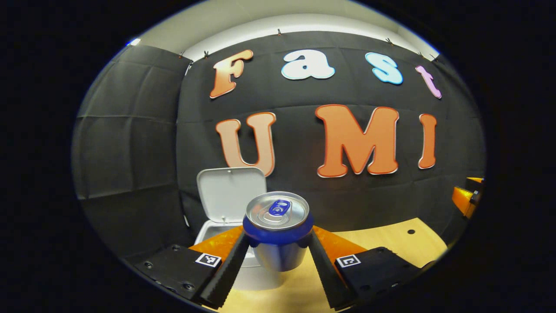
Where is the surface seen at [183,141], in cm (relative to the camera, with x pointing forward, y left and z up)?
(69.6, 56.6, 11.7)

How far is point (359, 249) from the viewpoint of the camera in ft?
0.228

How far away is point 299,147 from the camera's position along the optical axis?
56.2cm

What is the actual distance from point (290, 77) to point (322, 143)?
1.254 feet

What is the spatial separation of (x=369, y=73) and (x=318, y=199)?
71.5cm

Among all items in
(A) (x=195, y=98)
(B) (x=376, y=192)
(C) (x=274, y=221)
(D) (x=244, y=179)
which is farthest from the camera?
(A) (x=195, y=98)

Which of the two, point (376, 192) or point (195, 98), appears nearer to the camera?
point (376, 192)

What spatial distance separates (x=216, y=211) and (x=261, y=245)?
38.4cm

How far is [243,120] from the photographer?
62.2 centimetres

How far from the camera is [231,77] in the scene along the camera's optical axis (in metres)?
0.635

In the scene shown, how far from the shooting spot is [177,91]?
67.2 centimetres

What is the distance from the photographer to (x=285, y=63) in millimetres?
546

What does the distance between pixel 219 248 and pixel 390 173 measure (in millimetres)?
647

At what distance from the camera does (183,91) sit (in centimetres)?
69.6

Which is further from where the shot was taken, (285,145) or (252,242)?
(285,145)

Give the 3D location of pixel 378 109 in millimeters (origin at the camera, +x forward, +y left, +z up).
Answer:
(425, -419, 232)

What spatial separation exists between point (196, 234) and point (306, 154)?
943 mm

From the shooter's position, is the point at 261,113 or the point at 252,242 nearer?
the point at 252,242

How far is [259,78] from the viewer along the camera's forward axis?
58.8 cm

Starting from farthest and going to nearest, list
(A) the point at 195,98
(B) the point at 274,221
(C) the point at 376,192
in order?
(A) the point at 195,98 → (C) the point at 376,192 → (B) the point at 274,221

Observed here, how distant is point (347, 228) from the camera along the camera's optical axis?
2.006 feet

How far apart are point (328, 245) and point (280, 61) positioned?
0.800 m

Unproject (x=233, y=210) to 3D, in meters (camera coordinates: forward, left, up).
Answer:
(0.427, 0.149, -0.197)
